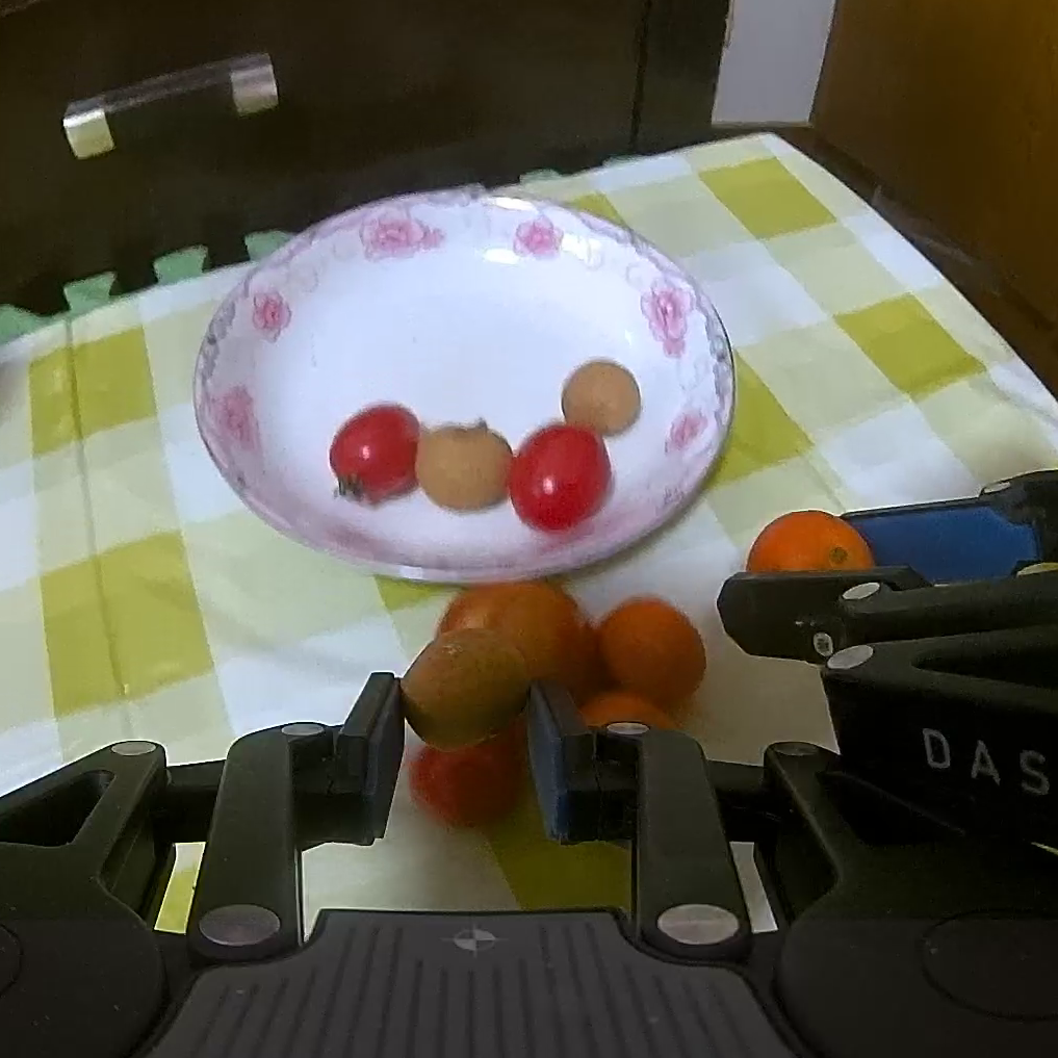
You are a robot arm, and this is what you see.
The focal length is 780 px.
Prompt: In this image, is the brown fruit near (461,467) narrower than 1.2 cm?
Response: No

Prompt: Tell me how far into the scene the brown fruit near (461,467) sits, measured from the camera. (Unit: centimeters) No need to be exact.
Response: 24 cm

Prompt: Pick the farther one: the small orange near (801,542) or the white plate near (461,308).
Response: The white plate

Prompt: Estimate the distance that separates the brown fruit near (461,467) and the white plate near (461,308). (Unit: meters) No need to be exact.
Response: 0.10 m

